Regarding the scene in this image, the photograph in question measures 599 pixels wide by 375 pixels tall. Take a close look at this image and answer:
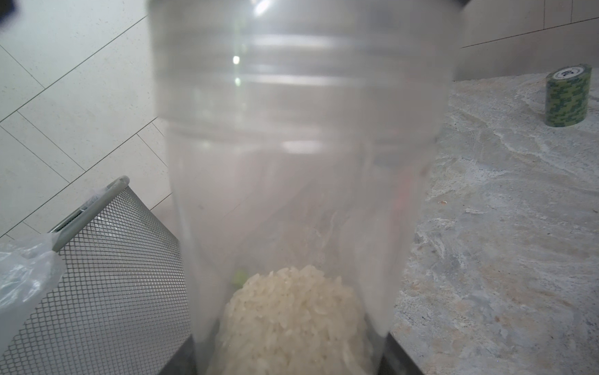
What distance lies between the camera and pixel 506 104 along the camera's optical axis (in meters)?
0.434

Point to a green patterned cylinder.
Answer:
[567,96]

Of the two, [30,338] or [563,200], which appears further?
[563,200]

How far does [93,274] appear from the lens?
0.612ft

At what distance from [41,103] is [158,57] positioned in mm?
219

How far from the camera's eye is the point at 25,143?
1.319 feet

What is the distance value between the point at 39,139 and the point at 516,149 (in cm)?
80.6

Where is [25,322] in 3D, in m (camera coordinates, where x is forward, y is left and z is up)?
(0.154, 0.198, -0.091)

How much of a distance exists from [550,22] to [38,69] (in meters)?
0.949

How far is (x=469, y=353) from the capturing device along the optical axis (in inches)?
8.66

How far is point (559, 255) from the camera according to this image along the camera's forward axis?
24.3 cm

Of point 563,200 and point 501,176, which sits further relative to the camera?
point 501,176

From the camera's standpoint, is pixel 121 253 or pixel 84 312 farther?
pixel 121 253

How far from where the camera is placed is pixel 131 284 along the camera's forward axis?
0.210m

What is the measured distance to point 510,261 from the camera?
0.850 ft

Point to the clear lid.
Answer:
(302, 32)

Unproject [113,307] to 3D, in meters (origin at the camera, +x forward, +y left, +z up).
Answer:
(0.195, 0.166, -0.100)

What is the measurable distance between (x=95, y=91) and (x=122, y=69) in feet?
0.208

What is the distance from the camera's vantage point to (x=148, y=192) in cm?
50.2

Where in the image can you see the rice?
(292, 318)
